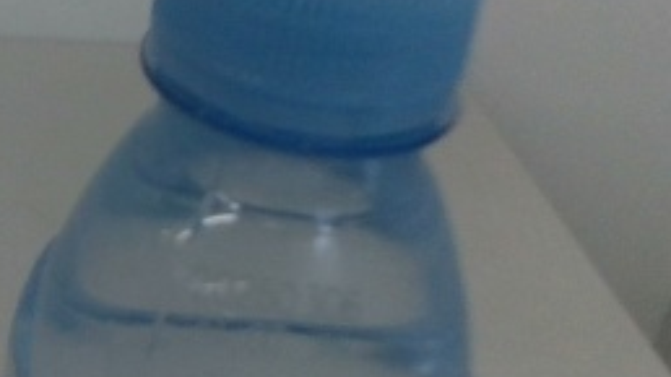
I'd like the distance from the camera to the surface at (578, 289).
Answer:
About 38.6 centimeters.
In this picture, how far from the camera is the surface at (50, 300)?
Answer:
About 31.7 centimeters.
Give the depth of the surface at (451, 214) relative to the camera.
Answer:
About 41.0 centimeters.
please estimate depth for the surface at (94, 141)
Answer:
About 39.7 centimeters.
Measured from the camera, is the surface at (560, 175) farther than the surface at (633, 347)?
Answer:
Yep.
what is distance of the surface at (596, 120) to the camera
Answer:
About 53.4 centimeters.
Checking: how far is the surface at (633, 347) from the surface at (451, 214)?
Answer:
About 7.5 centimeters.
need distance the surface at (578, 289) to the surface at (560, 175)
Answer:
About 16.5 centimeters.
